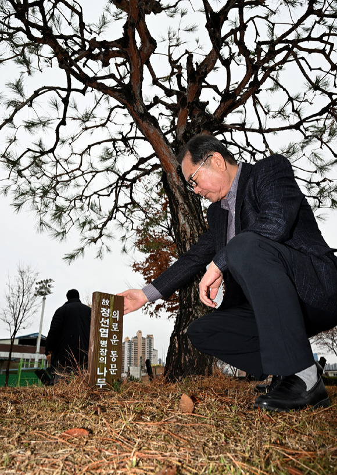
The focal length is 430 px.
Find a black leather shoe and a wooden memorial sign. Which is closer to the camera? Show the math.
Black leather shoe: at (293, 395), depth ≈ 149.3 cm
Wooden memorial sign: at (105, 339), depth ≈ 210.1 cm
Depths: 149.3 < 210.1
Closer to the camera: black leather shoe
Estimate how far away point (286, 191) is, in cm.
170.6
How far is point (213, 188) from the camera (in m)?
1.986
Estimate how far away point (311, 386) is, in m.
1.542
